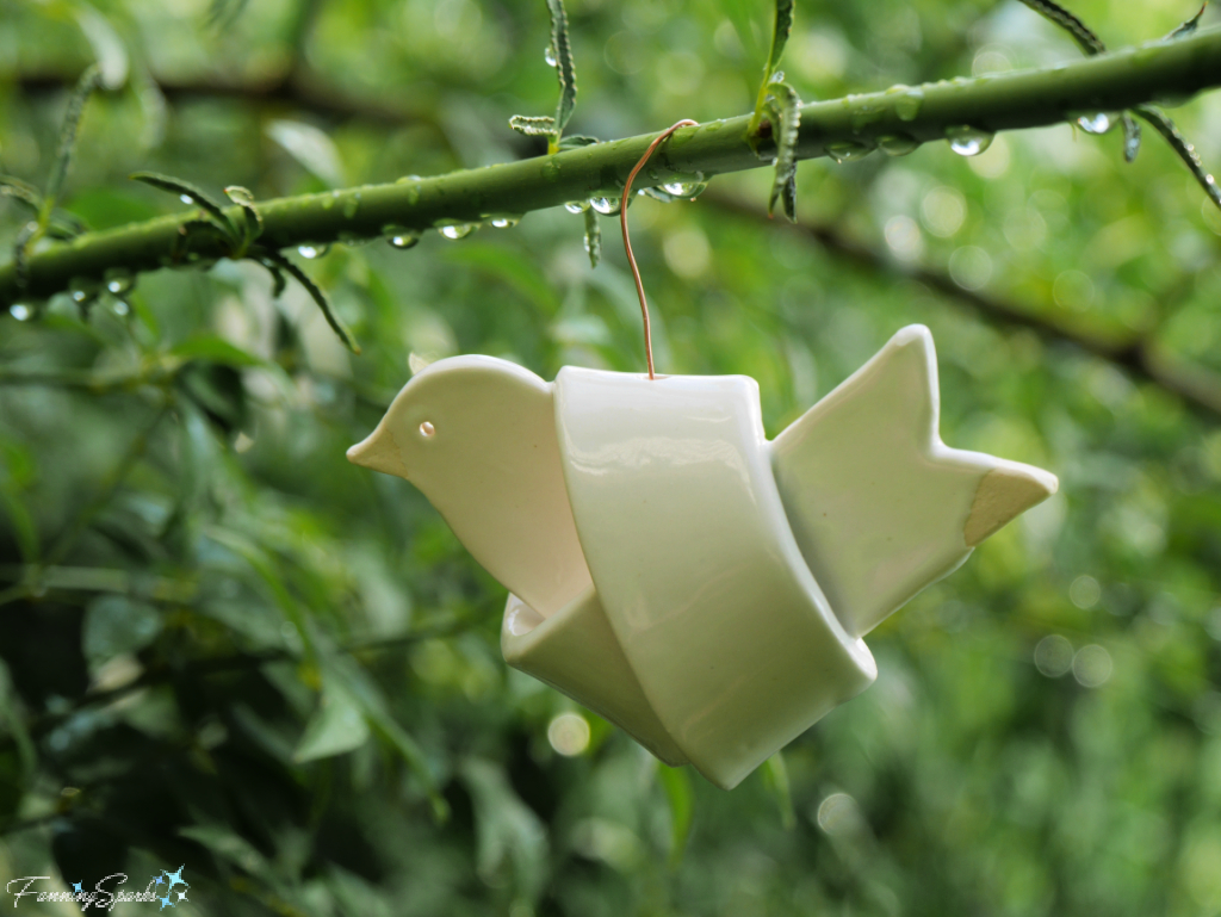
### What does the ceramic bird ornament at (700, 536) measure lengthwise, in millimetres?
Approximately 100 mm.

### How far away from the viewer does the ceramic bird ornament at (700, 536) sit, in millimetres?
Approximately 182 mm.

